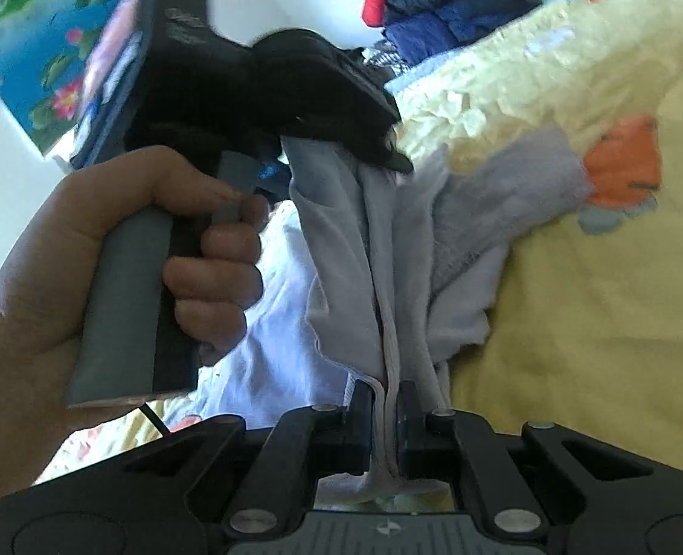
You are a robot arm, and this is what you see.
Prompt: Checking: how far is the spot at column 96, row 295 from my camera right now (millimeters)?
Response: 130

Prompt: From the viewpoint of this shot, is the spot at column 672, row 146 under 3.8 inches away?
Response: no

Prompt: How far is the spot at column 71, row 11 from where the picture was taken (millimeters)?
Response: 1873

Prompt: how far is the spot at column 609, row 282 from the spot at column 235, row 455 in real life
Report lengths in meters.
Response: 0.136

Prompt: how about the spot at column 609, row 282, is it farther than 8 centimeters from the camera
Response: yes

